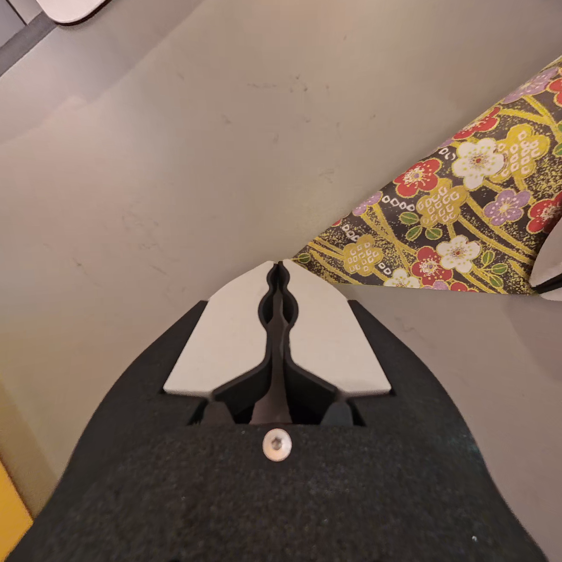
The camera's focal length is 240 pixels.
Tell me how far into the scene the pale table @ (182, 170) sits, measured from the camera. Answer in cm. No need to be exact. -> 16 cm
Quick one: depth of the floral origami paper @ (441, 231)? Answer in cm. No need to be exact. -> 12 cm
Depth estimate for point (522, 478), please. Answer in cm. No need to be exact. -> 12 cm
